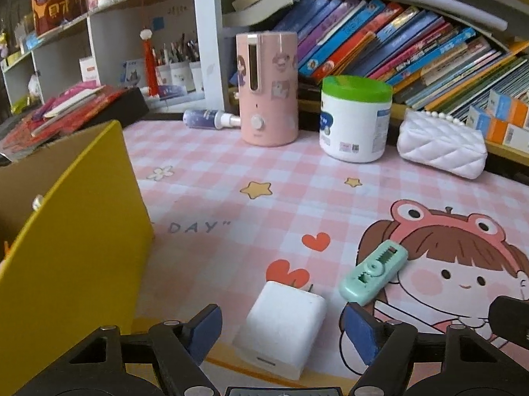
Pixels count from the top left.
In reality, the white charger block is 43 millimetres wide.
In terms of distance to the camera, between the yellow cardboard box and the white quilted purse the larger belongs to the white quilted purse.
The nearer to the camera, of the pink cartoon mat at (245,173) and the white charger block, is the white charger block.
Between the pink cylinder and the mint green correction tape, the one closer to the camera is the mint green correction tape.
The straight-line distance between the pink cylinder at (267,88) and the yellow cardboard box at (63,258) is 317 millimetres.
